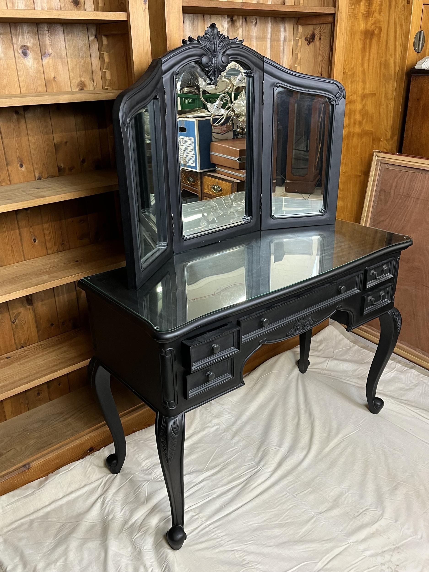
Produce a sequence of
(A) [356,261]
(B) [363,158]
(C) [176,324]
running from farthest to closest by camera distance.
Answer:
1. (B) [363,158]
2. (A) [356,261]
3. (C) [176,324]

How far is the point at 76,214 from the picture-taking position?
2.14m

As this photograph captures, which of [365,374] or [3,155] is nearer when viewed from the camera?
[3,155]

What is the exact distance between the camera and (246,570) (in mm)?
1689

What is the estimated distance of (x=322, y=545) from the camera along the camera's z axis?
1771mm

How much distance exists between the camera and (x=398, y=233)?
7.54 feet

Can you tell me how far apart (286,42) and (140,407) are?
1835 millimetres

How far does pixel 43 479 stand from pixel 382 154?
2288 millimetres

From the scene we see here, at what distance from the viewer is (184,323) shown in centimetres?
145

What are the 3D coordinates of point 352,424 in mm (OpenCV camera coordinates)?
(633, 634, 2328)

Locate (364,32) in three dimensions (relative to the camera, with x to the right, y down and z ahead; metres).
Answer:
(0.75, -1.28, 2.56)

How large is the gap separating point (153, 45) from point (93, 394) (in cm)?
143

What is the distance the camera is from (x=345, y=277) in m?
1.88

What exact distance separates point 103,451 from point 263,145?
1.44 m

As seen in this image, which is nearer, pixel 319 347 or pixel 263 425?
pixel 263 425

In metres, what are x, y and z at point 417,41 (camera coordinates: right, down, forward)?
(1.07, -1.29, 2.68)

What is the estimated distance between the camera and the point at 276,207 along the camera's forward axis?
85.5 inches

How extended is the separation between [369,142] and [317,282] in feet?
4.63

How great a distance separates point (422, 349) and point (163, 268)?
162 cm

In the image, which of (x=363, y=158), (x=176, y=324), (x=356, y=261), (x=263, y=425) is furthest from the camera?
(x=363, y=158)

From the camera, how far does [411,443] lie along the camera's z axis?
2.20m

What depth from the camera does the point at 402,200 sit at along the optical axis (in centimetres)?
269
